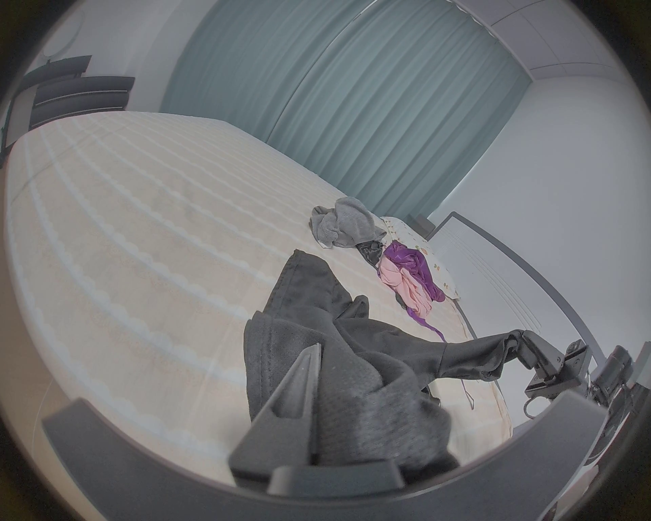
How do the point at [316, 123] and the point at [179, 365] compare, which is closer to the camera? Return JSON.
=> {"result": "point at [179, 365]"}
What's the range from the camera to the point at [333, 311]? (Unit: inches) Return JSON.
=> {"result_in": 10.4}
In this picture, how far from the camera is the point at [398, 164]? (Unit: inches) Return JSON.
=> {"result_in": 54.6}
